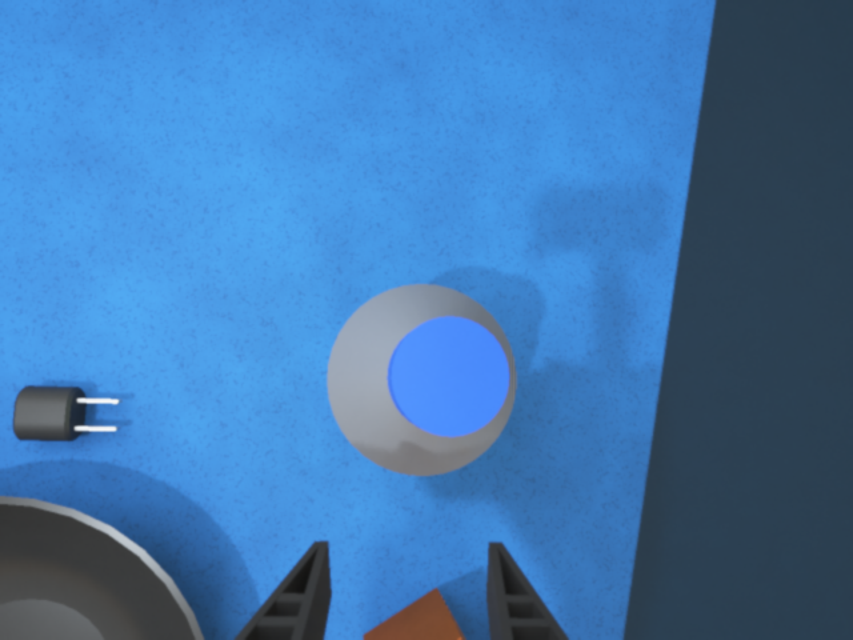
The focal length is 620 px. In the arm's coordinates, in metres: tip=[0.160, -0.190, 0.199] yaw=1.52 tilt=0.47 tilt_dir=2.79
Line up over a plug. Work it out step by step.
Plug: at (52, 414)
Spot straight below the gripper: (365, 456)
Gap right in the picture: about -0.140 m
Gap up in the picture: about 0.023 m
Picture right, in the arm's axes = (cos(yaw), sin(yaw)) = (cos(1.52), sin(1.52)) = (0.051, 0.999)
Picture up, in the arm's axes = (-sin(yaw), cos(yaw)) = (-0.999, 0.051)
Move = gap right * picture right + gap up * picture up = -0.140 * (0.051, 0.999) + 0.023 * (-0.999, 0.051) = (-0.030, -0.139) m
Target = tip + move = (0.160, -0.190) + (-0.030, -0.139) = (0.130, -0.329) m
Length of the move = sqrt((-0.030)^2 + (-0.139)^2) = 0.142 m
Lined up to begin with (within 0.02 m)? 0.142 >= 0.02, so no
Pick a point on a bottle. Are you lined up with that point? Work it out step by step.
Bottle: at (425, 379)
Spot straight below the gripper: (365, 456)
Gap right in the picture: about 0.007 m
Gap up in the picture: about 0.037 m
Picture right, in the arm's axes = (cos(yaw), sin(yaw)) = (cos(1.52), sin(1.52)) = (0.051, 0.999)
Picture up, in the arm's axes = (-sin(yaw), cos(yaw)) = (-0.999, 0.051)
Move = gap right * picture right + gap up * picture up = 0.007 * (0.051, 0.999) + 0.037 * (-0.999, 0.051) = (-0.037, 0.009) m
Target = tip + move = (0.160, -0.190) + (-0.037, 0.009) = (0.123, -0.181) m
Length of the move = sqrt((-0.037)^2 + 0.009^2) = 0.038 m
Lined up (within 0.02 m)? 0.038 >= 0.02, so no
